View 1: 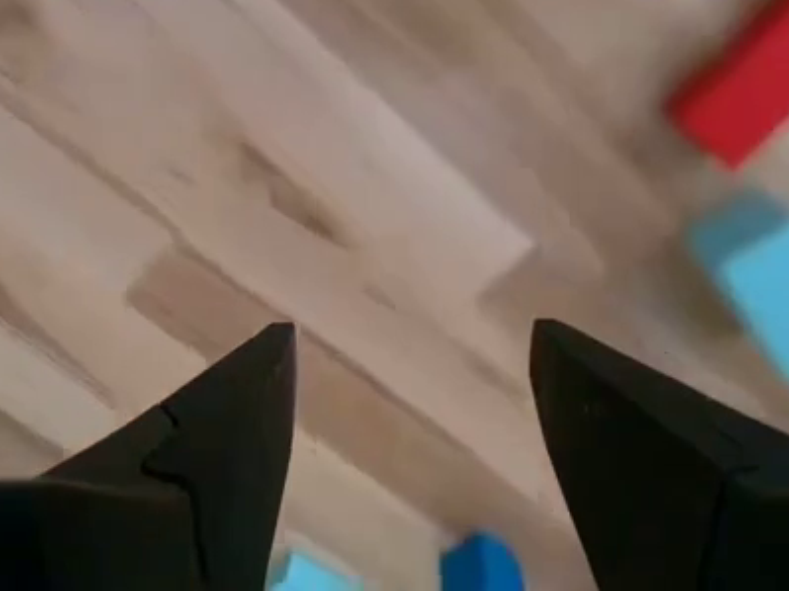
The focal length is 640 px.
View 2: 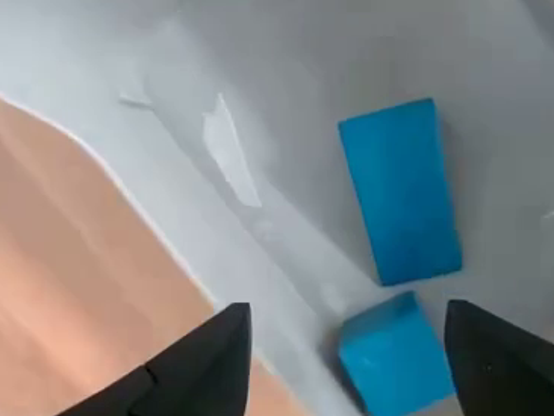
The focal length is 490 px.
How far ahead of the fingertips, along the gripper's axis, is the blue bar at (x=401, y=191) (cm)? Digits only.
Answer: 5.8
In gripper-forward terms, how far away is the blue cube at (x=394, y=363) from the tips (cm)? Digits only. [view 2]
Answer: 3.5
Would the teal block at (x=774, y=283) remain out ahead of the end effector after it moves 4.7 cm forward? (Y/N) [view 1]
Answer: Y
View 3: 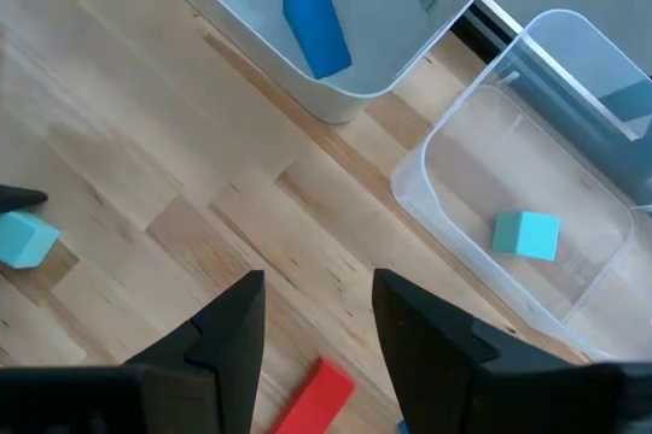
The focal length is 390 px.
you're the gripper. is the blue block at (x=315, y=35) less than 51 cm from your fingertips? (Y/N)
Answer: Y
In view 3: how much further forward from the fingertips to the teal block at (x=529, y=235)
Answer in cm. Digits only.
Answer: 14.9
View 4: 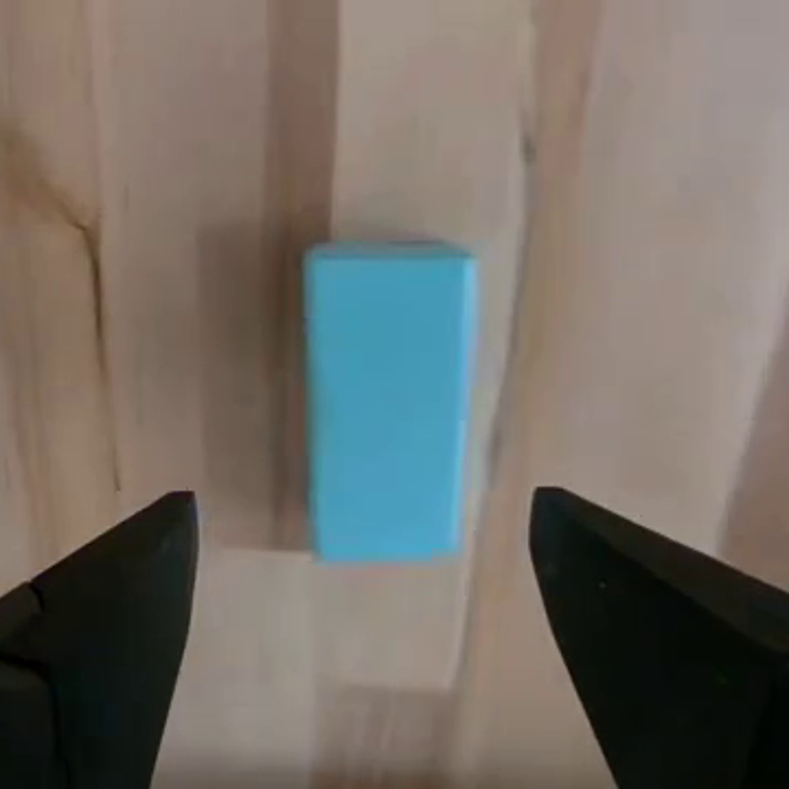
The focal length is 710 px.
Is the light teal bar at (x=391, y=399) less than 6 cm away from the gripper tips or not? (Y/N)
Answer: Y
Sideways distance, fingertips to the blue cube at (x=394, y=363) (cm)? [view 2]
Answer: 1.7 right
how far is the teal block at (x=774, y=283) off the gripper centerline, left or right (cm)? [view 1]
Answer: 12.9 right
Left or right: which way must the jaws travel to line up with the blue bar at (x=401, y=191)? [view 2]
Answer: right
